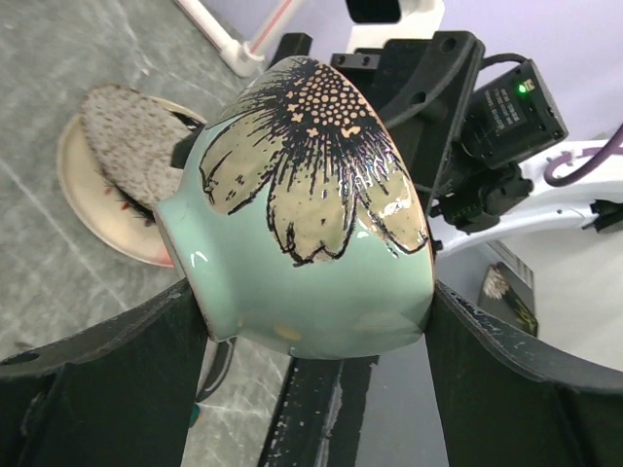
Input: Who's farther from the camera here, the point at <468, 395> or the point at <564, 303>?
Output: The point at <564, 303> is further.
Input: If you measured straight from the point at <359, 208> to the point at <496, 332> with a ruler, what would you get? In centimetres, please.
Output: Just about 5 cm.
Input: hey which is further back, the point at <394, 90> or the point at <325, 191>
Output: The more distant is the point at <394, 90>.
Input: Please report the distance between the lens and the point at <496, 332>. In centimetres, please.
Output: Somewhere near 9 cm.
